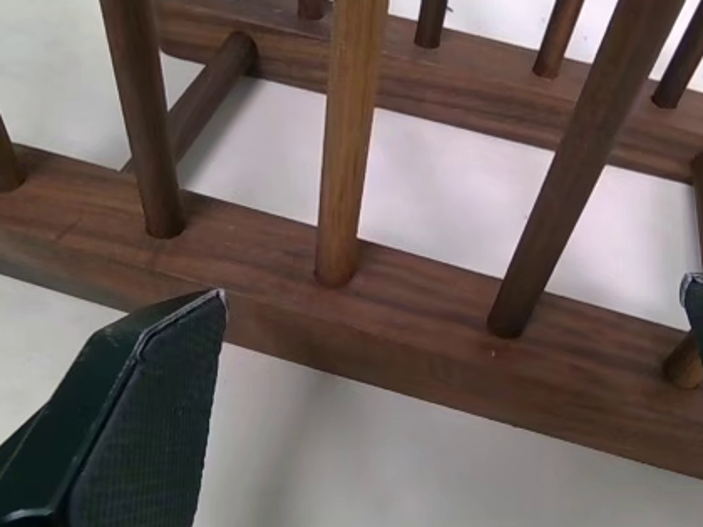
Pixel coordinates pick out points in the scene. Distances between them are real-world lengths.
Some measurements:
Q: Please estimate how far the spot at column 282, row 228 lies from the spot at column 178, row 280. Tell me briefly.
A: Straight line: 2.5 cm.
Q: Between the spot at column 261, row 255 and the spot at column 273, row 131, what's closest to the camera? Answer in a sentence.
A: I'd say the spot at column 261, row 255.
Q: Along the viewing direction, how far away is the spot at column 564, row 158? Answer in a sentence.
A: The spot at column 564, row 158 sits about 10.8 cm away.
Q: How far from the spot at column 273, row 131 is the spot at column 605, row 499? Answer in a sentence.
A: The distance is about 13.3 cm.
